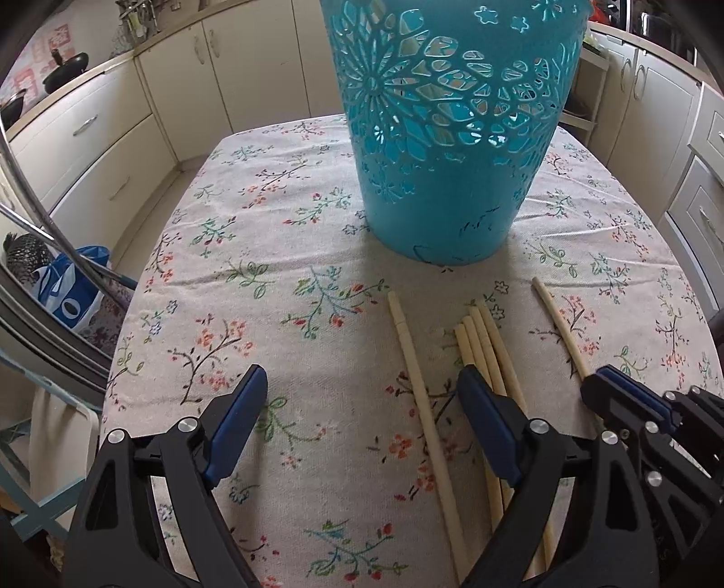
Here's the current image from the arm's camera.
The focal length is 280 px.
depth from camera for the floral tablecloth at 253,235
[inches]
7.1 inches.
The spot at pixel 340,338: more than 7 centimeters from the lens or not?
Yes.
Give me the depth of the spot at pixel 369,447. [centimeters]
10.5 centimeters.
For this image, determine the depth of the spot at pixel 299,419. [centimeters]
11.3 centimeters.
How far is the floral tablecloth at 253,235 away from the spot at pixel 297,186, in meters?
0.059 meters.
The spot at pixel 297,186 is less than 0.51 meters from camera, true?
Yes.
